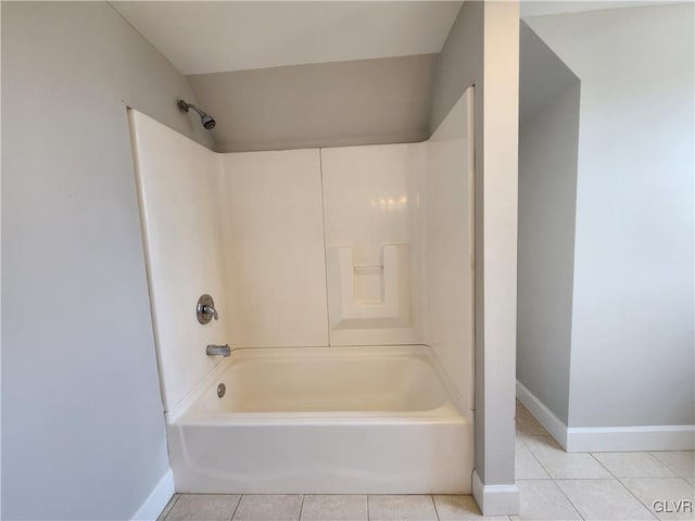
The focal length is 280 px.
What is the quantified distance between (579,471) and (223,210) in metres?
2.58

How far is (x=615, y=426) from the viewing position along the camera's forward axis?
1.57 m

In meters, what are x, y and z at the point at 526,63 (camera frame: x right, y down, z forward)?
(0.96, -1.06, 1.50)

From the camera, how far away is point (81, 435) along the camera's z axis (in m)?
0.93

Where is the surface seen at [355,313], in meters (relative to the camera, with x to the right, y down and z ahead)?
(0.06, 0.38, 2.02)

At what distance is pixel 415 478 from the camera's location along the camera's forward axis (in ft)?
4.25

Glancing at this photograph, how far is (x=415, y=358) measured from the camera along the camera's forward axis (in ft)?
6.21

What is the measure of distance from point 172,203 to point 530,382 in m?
2.50

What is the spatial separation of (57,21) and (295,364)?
1.96m

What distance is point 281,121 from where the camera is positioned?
75.0 inches

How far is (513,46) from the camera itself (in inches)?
41.0

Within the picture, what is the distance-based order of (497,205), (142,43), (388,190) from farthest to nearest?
(388,190)
(142,43)
(497,205)

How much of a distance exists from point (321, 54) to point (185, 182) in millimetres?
1041

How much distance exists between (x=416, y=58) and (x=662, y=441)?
255cm

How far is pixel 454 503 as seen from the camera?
1.26 meters

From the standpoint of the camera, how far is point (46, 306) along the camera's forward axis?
835 mm

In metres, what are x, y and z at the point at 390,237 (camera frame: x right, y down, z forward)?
(0.30, -0.17, 1.98)

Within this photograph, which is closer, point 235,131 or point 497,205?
point 497,205

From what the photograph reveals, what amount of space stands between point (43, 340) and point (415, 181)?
191 centimetres

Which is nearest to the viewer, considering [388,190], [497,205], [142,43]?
[497,205]

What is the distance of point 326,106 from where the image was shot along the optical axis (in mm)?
1841

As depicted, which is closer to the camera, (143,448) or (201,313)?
(143,448)

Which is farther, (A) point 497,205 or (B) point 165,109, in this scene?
(B) point 165,109
